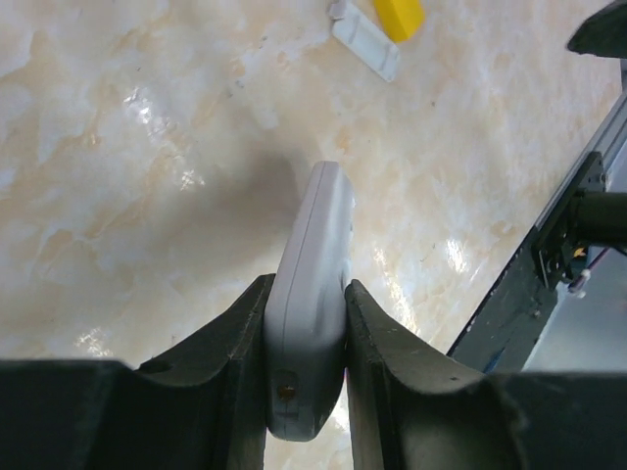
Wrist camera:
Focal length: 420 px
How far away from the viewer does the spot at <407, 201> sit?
approximately 29.7 cm
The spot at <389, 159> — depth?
approximately 28.0 cm
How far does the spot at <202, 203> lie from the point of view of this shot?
approximately 19.6 cm
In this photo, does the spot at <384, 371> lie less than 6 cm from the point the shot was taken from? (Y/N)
N
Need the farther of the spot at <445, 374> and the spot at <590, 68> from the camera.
the spot at <590, 68>
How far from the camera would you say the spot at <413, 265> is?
approximately 31.1 cm
